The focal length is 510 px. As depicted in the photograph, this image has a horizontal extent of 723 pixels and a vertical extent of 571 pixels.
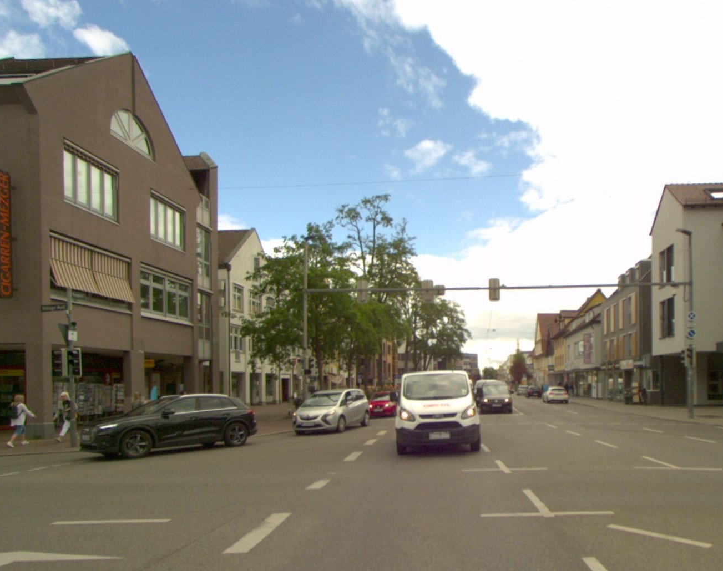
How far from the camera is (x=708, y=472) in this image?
8.06 meters

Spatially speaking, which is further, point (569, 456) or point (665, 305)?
point (665, 305)

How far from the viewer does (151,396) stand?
953 inches

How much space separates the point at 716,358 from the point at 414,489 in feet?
103

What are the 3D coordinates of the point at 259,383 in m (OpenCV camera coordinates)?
(-9.78, 10.11, 52.53)

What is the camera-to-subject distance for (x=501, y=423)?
2159 cm

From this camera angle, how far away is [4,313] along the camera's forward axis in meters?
19.6

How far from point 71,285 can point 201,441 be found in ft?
30.4

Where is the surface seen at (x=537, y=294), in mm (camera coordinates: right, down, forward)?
(7952, 331, 21810)

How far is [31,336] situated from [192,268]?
32.9 feet

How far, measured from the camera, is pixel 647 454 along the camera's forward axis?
10532 millimetres

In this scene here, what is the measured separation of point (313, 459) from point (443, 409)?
3546mm

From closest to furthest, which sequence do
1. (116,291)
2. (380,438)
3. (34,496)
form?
(34,496) < (380,438) < (116,291)

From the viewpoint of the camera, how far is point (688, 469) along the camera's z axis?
8503 millimetres

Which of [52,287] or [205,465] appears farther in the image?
[52,287]

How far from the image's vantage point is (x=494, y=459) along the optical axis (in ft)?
35.7

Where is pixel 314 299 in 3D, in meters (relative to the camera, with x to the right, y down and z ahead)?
(-2.10, 0.87, 27.06)

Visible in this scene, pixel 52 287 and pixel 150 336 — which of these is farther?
pixel 150 336

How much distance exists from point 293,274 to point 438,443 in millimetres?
19044

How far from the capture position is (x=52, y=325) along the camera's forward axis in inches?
780

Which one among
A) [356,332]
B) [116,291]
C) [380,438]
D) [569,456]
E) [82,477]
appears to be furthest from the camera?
[356,332]

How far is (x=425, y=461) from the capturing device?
10.6 m

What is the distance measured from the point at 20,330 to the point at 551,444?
58.8 ft
